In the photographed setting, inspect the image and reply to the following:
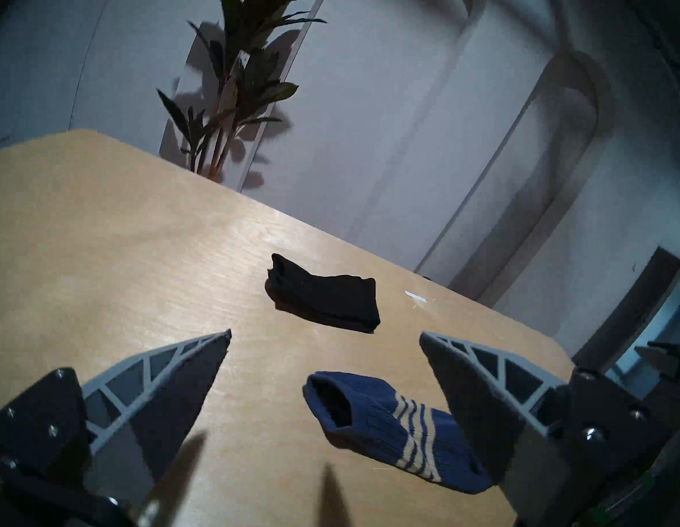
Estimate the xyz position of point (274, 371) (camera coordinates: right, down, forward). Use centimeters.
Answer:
(-5.4, 9.0, 22.6)

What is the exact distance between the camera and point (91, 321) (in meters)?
0.173

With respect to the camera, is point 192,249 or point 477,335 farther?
point 477,335

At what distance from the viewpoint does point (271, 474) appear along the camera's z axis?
158 millimetres

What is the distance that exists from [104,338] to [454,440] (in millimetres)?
294

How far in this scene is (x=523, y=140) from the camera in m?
1.770

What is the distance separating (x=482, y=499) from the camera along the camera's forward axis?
20.5 cm

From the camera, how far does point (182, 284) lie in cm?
25.0

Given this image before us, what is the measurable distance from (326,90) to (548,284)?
2.204 m

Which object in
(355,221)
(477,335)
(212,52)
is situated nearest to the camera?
(477,335)

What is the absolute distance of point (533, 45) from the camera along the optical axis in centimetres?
130.1

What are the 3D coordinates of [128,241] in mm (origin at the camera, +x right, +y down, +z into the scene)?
(-214, -22, 256)

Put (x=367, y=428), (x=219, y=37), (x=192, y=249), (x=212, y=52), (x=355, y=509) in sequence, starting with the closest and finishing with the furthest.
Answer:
(x=355, y=509) < (x=367, y=428) < (x=192, y=249) < (x=212, y=52) < (x=219, y=37)

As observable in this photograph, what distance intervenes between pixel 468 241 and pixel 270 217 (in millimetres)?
1986

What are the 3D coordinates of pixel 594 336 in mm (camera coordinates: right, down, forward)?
(2999, 867, 2831)

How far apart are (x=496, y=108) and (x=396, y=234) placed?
3.121 feet

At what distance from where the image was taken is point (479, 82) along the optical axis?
1.408 metres

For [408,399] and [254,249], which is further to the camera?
[254,249]

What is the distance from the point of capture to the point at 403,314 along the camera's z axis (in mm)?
413

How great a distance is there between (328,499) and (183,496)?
3.52 inches

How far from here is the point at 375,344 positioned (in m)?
0.322

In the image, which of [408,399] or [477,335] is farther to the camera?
[477,335]

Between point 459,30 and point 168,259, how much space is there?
2001 millimetres
